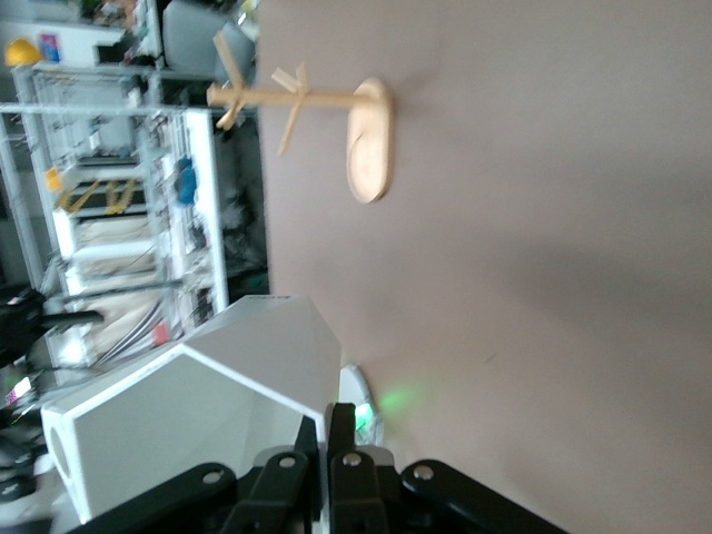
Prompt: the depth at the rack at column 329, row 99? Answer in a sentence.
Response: The camera depth at the rack at column 329, row 99 is 765 mm.

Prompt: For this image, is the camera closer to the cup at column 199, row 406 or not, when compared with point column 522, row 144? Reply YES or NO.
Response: YES

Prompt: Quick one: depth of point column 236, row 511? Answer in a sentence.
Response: From the lens, point column 236, row 511 is about 91 mm away.

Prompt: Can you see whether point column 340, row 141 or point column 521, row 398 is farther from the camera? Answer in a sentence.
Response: Measured from the camera, the farther of point column 340, row 141 and point column 521, row 398 is point column 340, row 141.

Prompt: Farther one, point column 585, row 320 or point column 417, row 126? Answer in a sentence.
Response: Comparing point column 585, row 320 with point column 417, row 126, the object at greater depth is point column 417, row 126.

